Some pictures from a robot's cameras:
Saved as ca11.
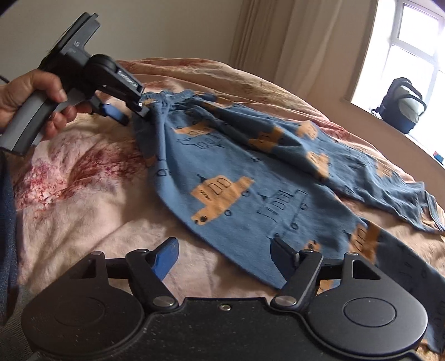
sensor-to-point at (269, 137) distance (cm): 33.2
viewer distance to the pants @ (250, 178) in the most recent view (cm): 25.8
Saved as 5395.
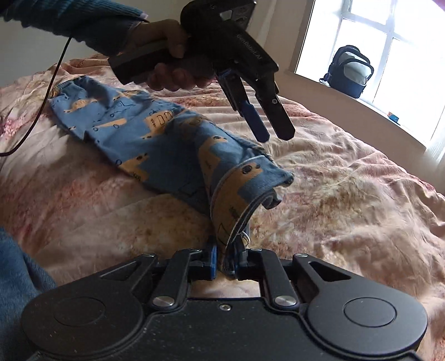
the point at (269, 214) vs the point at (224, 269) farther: point at (269, 214)
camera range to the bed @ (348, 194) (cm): 24.1
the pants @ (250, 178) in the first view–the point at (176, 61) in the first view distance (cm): 64.3
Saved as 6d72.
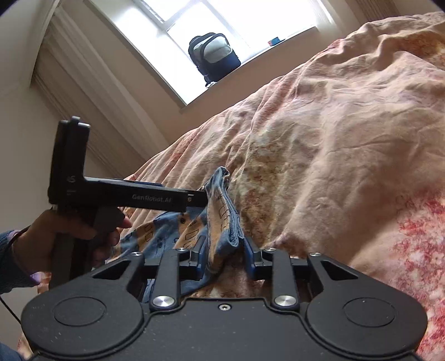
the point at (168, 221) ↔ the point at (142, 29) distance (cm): 222.8
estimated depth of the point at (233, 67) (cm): 150.1
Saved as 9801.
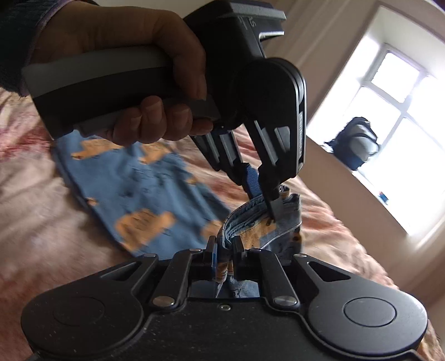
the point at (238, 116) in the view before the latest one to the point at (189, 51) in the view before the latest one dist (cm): 154.1
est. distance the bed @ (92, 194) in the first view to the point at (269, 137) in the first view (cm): 27.4
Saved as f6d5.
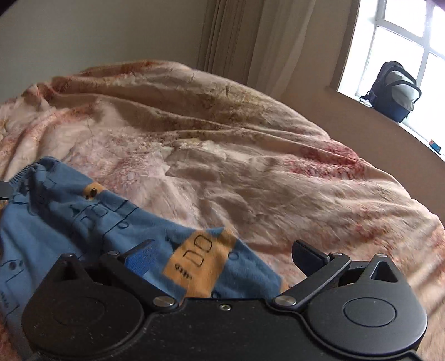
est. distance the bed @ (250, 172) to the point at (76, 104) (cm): 44.8
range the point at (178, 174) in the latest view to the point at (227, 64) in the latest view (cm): 177.5
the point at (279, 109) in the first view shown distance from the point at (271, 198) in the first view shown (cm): 32.5
